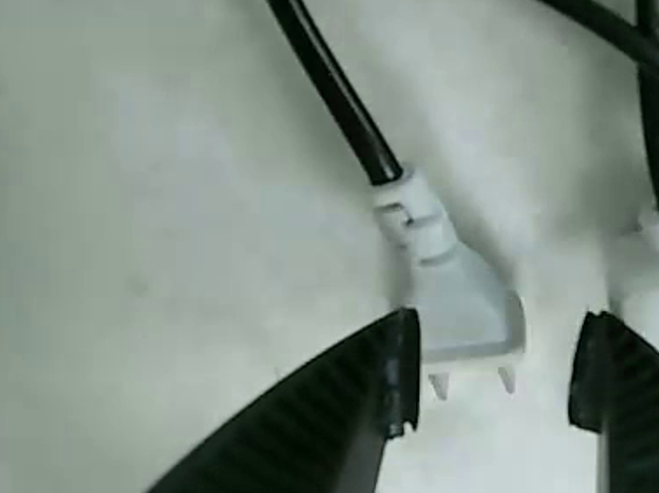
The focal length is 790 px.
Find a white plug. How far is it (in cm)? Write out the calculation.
Location: (474, 320)
Edge pixels: (424, 177), (481, 366)
Span in the image = sqrt((481 - 424)^2 + (366 - 177)^2) = 197 px
Real span: about 3.4 cm
Depth = focal length * real span / span in the image = 790 * 3.4 / 197 = 13.6 cm
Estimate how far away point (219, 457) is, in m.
0.096
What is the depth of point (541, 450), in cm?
16.0
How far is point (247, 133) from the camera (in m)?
0.128
